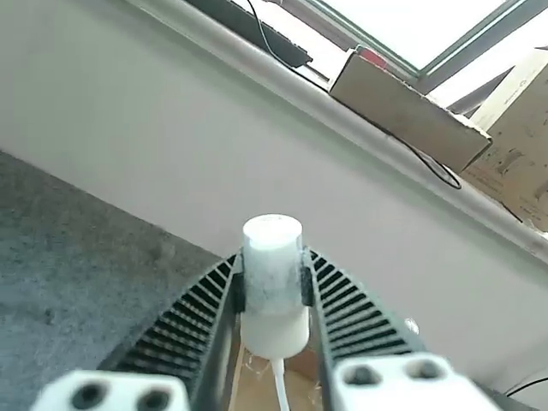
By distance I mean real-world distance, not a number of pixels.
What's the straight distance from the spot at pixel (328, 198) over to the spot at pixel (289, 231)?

15.7in

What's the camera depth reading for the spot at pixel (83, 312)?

14.1in

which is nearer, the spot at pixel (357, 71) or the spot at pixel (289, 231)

The spot at pixel (289, 231)

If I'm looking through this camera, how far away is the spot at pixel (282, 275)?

4.9in

